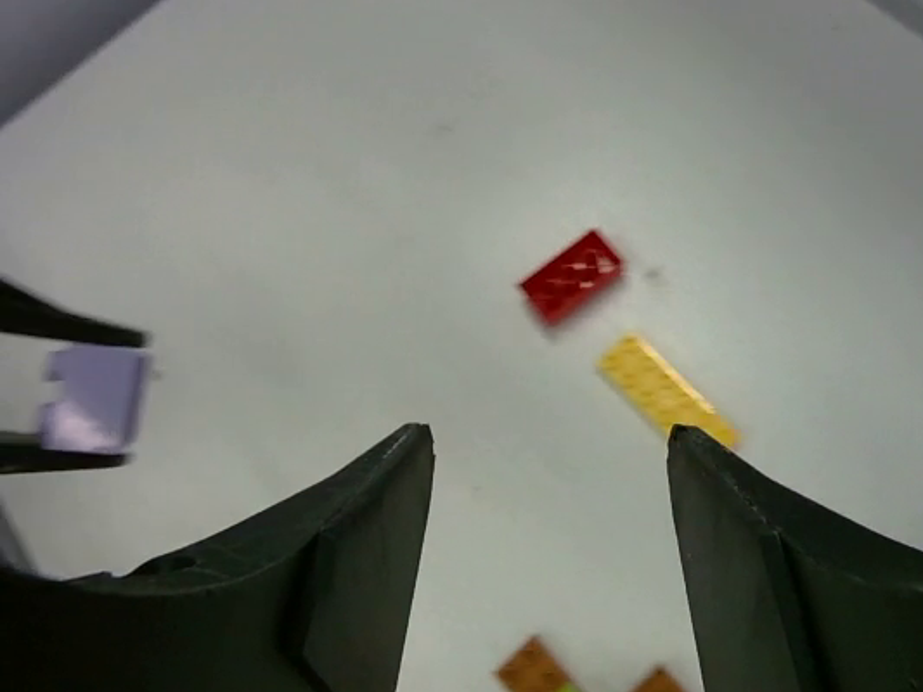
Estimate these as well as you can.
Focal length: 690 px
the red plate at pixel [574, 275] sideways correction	15 millimetres right
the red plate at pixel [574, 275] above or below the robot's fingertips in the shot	above
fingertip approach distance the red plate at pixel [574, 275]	238 millimetres
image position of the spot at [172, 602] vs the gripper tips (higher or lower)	lower
